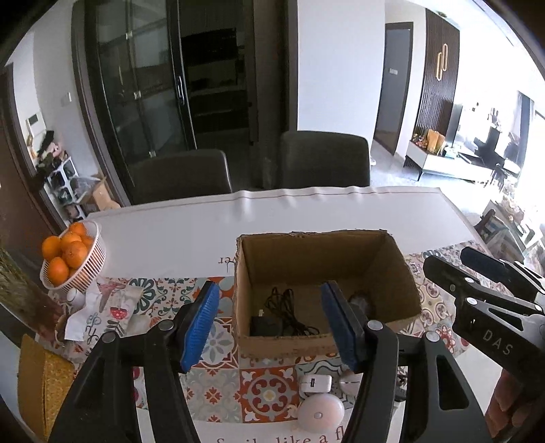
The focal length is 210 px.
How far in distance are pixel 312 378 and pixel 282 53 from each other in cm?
155.6

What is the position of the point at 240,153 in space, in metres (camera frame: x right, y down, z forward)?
(-0.375, -0.977, 2.490)

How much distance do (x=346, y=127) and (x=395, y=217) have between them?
1049 millimetres

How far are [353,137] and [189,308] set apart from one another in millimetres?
848

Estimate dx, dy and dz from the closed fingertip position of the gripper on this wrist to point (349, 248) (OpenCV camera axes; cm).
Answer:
(12.7, -0.8, 18.6)

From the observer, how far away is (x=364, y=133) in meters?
1.338

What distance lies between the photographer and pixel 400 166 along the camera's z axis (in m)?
2.385

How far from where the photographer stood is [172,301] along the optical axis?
1.266ft

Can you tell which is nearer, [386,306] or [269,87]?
[386,306]

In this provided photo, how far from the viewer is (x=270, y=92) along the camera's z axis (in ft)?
4.164

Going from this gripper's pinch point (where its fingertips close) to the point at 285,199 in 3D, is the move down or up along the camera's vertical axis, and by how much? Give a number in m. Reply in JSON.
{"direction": "up", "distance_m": 0.130}

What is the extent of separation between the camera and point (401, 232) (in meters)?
0.505

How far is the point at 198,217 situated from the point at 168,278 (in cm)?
20.4

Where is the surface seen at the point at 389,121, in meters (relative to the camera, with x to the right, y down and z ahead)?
(2.030, -1.875, 2.769)

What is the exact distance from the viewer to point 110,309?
301 mm

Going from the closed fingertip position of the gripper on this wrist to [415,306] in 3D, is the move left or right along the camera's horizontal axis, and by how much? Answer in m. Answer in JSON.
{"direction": "right", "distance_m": 0.192}

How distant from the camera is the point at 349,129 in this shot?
1314 millimetres

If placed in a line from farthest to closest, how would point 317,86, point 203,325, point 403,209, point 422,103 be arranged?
point 422,103 > point 317,86 > point 403,209 > point 203,325

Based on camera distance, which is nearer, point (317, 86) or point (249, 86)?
point (317, 86)

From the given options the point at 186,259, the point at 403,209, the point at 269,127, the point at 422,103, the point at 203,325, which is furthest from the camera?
the point at 422,103

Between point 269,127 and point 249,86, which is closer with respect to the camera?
point 249,86

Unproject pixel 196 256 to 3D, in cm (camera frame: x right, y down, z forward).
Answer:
(-17.4, 5.7, 47.1)

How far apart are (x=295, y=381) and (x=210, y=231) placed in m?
0.401

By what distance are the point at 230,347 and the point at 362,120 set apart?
5.117 feet

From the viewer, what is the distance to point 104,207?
1.369m

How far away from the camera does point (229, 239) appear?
50.4cm

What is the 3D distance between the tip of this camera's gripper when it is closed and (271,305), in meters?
0.247
